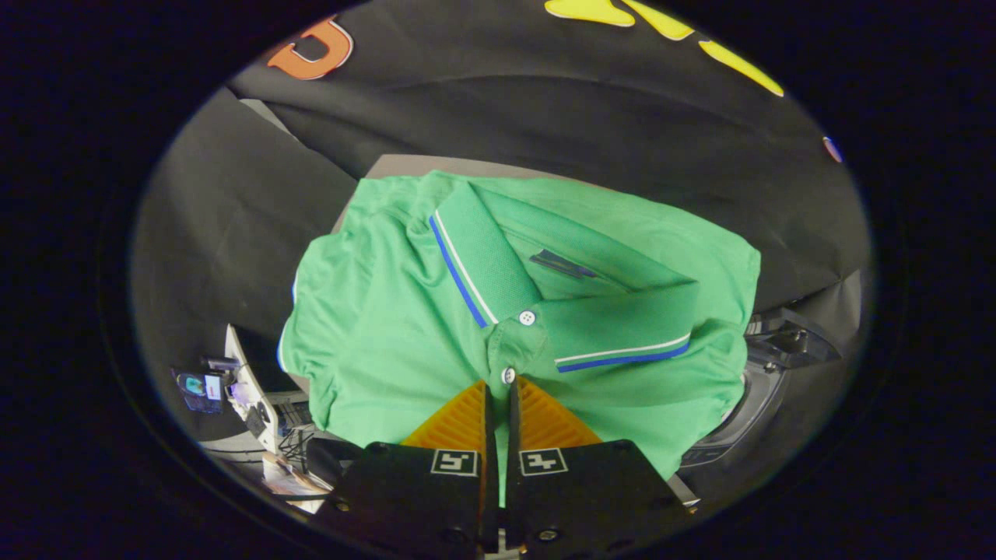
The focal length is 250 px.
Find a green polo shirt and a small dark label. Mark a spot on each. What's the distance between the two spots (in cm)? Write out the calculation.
Green polo shirt: pixel (405, 327), depth ≈ 16.4 cm
Small dark label: pixel (561, 264), depth ≈ 15.2 cm
Offset across the image ≈ 11.5 cm
Depth offset = 16.4 − 15.2 = 1.2 cm
Distance = √(offset across the image² + depth offset²) = √(11.5² + 1.2²) = 11.6 cm
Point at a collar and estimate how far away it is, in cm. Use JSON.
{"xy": [482, 257], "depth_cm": 15.4}
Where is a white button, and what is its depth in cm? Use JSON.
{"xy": [508, 376], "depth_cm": 14.0}
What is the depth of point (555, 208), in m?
0.165
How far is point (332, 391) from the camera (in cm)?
16.0
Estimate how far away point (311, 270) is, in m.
0.192
